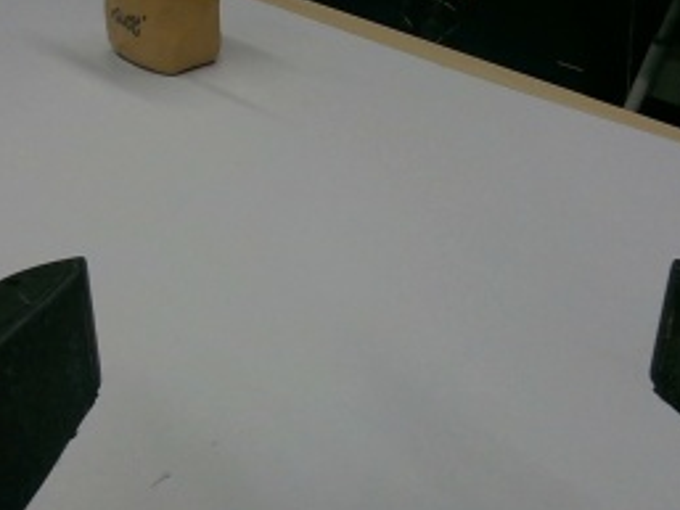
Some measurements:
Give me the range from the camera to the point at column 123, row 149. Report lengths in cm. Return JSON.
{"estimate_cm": 31.8}
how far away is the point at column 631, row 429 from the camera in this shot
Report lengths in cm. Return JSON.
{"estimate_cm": 20.8}
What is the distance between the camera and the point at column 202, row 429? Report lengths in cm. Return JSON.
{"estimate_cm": 18.8}
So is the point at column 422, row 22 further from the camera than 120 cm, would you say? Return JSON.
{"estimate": true}
